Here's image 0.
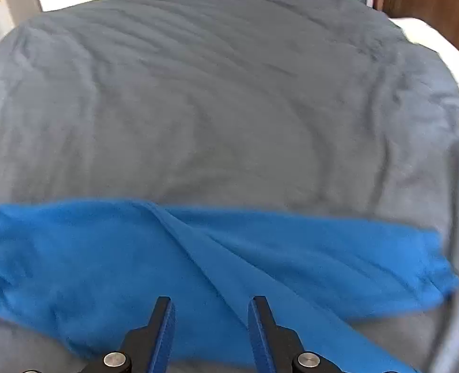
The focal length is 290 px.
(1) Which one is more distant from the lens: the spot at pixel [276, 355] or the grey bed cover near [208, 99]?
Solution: The grey bed cover near [208, 99].
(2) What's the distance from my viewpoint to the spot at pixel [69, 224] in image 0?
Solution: 31.2 centimetres.
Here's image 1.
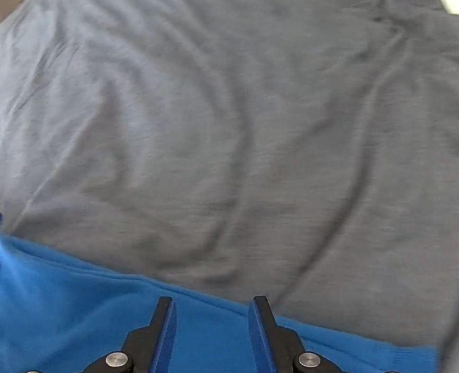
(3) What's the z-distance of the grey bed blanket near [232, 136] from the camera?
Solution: 27.8 centimetres.
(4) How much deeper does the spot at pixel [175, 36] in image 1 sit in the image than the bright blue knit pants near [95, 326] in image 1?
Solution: 23.2 centimetres.
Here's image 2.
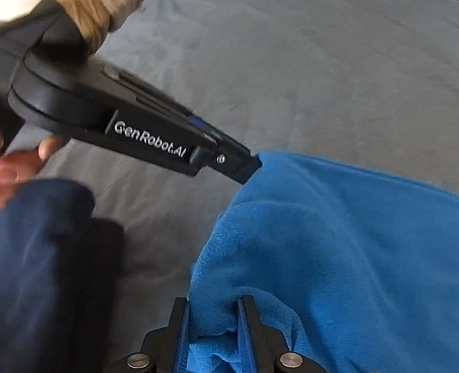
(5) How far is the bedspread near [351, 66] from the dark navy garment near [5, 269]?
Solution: 48.3 centimetres.
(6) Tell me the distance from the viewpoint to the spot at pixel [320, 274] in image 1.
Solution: 18.7 centimetres.
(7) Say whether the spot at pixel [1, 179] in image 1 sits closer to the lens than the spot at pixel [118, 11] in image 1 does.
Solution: Yes.
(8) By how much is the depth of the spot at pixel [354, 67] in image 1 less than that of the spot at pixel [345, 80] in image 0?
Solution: 19.9 centimetres.
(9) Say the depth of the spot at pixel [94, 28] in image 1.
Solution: 49.2 centimetres.
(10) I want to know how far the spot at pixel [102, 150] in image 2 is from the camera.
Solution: 33.0 centimetres.
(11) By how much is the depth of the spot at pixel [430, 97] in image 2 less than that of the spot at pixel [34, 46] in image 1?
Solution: 18.7 centimetres.
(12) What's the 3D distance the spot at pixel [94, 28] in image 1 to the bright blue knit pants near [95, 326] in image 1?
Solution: 55.8 centimetres.
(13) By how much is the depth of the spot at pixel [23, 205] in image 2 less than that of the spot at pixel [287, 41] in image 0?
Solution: 47.7 centimetres.
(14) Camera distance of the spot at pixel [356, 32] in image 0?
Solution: 65.2 centimetres.
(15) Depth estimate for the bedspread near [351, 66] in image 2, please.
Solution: 40.2 centimetres.
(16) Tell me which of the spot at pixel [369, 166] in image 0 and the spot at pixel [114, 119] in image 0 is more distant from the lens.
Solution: The spot at pixel [114, 119] in image 0.
